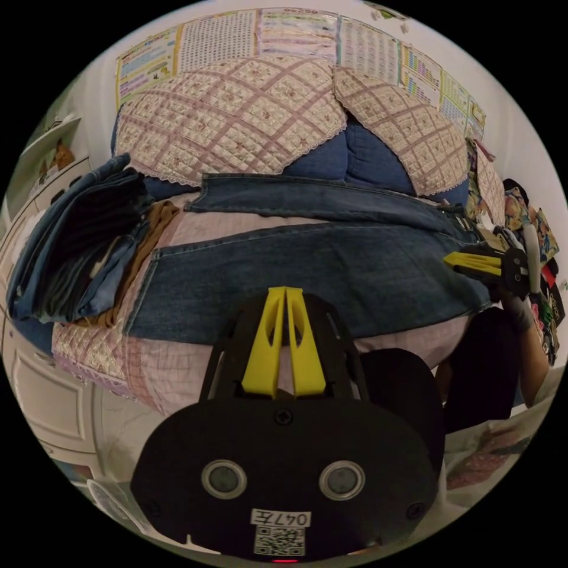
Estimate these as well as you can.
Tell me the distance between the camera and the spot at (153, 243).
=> 0.524 m.
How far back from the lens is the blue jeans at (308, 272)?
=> 0.446 m.
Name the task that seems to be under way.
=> Folding jeans
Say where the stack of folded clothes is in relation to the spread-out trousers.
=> The stack of folded clothes is next to the spread-out trousers, on their left.
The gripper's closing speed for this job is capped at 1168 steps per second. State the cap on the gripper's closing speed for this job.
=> The gripper's closing speed is capped at 1168 steps per second.
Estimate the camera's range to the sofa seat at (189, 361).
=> 0.301 m.
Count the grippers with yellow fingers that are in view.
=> Two
